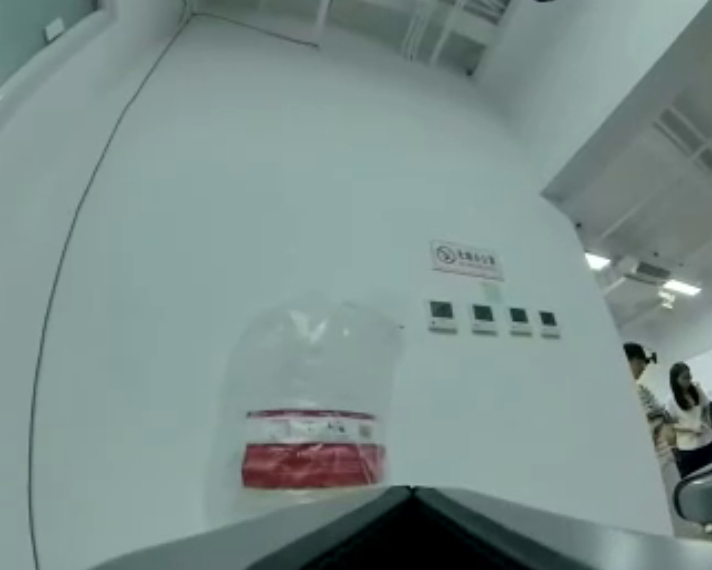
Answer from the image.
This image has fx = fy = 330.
How far does the small sign at (464, 265) lie from the point of view of this shot?
=> Roughly 1.03 metres.
How far from the small sign at (464, 265) is the surface at (340, 69)?
=> Roughly 1.25 metres.
distance camera the surface at (471, 45)
=> Roughly 2.04 metres.
Which is farther out, the surface at (486, 120) or the surface at (449, 45)?
=> The surface at (449, 45).
Tell me how far it is between the surface at (471, 45) and the surface at (486, 120).
=> Roughly 0.81 metres.
From where this photo was taken, how far away is the surface at (291, 182)?
=> Roughly 1.02 metres.
How far is the surface at (340, 69) from where the picture was taken?
=> Roughly 1.58 metres.
What distance separates the surface at (249, 475) from the camera?
=> Roughly 0.38 metres.
